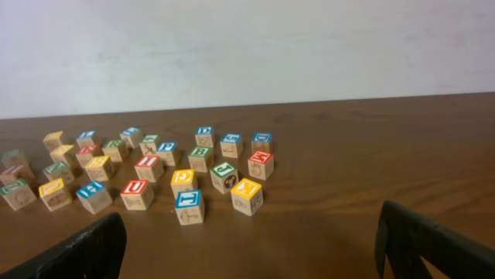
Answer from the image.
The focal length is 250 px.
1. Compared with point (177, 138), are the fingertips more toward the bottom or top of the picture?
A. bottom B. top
A.
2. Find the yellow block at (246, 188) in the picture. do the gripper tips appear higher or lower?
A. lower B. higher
A.
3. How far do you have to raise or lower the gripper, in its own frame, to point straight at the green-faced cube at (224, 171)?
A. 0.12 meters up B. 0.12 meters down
B.
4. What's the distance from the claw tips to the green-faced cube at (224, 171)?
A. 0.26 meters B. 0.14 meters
A.
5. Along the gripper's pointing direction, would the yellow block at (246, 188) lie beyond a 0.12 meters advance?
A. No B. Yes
B.
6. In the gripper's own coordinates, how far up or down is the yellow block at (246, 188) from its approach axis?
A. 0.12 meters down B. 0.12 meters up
A.
